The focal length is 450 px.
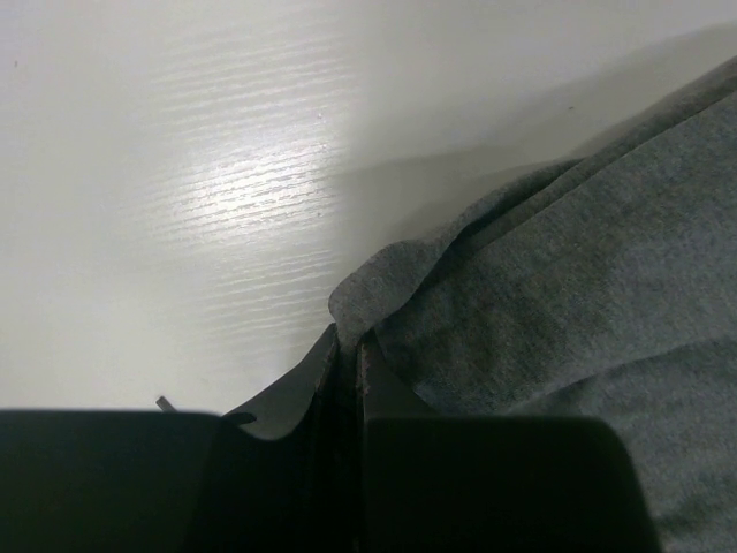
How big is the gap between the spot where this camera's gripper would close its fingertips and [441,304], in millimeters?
40

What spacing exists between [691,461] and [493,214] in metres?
0.143

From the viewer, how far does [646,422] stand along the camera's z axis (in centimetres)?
18.9

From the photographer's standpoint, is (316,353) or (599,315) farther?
(599,315)

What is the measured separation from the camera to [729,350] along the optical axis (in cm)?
17.6

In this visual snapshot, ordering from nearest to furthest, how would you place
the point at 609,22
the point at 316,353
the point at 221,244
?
the point at 316,353 < the point at 609,22 < the point at 221,244

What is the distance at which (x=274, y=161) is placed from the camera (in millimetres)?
172

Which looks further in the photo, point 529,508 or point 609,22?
point 609,22

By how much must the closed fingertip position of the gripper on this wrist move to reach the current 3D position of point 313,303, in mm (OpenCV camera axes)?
(-17, -7, 41)

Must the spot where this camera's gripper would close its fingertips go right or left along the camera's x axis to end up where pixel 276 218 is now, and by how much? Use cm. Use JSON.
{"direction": "left", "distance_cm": 3.0}

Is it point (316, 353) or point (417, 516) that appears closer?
point (417, 516)

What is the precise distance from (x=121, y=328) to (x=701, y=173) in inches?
9.30

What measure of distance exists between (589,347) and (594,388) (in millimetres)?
30

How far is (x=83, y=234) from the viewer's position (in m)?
0.186

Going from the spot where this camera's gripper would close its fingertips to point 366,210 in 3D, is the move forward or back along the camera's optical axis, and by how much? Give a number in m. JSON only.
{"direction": "forward", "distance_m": 0.027}

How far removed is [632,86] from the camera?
157mm

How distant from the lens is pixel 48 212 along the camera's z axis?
0.605 feet

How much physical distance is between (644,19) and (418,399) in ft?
0.497

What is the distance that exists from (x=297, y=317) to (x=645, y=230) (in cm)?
13.6

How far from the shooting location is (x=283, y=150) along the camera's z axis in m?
0.170

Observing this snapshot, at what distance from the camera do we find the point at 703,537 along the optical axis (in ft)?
0.667

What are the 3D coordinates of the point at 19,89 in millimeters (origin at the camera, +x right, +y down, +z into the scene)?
(-132, -72, 169)

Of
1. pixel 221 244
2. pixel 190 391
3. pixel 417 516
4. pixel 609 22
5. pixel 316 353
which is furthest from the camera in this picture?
pixel 190 391

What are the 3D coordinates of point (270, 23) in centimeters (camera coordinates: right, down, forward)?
(-3.4, -9.0, 15.6)

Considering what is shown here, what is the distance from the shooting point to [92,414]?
34mm

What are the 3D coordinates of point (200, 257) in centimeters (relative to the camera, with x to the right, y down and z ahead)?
(-6.9, -1.0, 18.6)

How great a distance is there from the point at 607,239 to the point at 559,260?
18 mm
